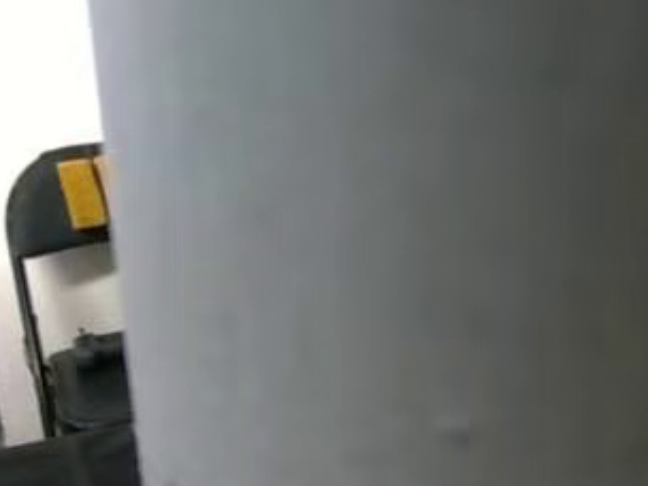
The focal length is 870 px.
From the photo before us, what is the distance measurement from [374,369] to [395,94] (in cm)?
1.6

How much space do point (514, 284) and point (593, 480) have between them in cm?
1.4

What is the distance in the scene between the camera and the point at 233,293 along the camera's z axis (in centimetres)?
5.3

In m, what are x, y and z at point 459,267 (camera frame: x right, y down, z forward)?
(0.008, 0.001, 0.049)

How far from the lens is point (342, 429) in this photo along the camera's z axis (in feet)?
0.172

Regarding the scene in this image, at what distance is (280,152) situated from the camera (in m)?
0.050

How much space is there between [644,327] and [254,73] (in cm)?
2.7

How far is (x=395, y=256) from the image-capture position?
0.161 ft

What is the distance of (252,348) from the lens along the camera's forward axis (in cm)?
5.3

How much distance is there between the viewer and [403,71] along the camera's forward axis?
0.047 metres

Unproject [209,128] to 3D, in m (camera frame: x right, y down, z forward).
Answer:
(-0.007, -0.007, 0.052)

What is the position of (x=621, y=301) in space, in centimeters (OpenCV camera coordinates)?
(1.7, 0.3, 4.9)

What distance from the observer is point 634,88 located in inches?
1.81

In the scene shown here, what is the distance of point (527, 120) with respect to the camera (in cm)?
4.6

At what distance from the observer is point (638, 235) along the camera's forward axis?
0.048 m
